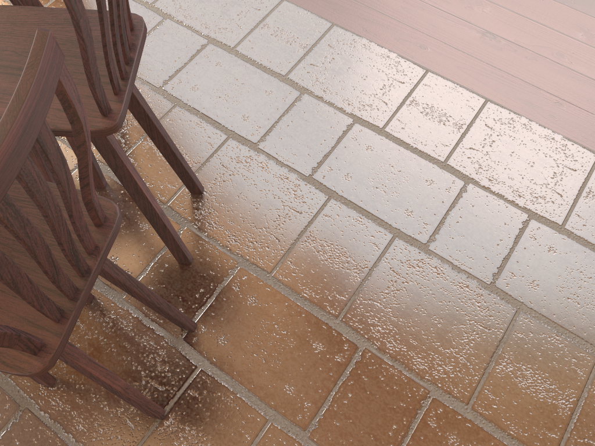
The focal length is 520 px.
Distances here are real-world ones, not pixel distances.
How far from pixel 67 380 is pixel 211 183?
2.92 ft

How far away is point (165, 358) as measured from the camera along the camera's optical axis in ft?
5.87

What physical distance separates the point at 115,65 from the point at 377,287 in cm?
116

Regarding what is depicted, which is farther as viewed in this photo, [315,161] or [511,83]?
[511,83]

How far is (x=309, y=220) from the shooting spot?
80.0 inches

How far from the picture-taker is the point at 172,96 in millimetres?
2309

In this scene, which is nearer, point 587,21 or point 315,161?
point 315,161

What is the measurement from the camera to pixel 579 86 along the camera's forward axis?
2342 millimetres

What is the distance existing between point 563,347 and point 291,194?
114 cm

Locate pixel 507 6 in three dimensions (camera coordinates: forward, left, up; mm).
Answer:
(2571, -1048, 1080)

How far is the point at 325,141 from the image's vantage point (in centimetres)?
220

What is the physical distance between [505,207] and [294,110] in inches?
38.5

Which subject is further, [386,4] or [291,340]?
[386,4]

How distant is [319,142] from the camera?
2.20 meters

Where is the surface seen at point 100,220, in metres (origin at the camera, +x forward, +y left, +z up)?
(1.05, 0.40, 0.01)

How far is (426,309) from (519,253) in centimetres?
44

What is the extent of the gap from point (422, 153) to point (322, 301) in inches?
30.8

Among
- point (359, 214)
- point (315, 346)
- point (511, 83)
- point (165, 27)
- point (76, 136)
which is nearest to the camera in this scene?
point (76, 136)

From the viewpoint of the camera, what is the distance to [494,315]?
1.86 meters

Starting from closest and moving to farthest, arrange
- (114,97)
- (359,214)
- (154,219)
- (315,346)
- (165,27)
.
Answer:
1. (114,97)
2. (154,219)
3. (315,346)
4. (359,214)
5. (165,27)

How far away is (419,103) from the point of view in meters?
2.30

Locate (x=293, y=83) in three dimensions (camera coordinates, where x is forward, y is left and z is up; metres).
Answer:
(2.35, 0.02, 0.64)

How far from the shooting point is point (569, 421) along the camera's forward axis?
170 centimetres
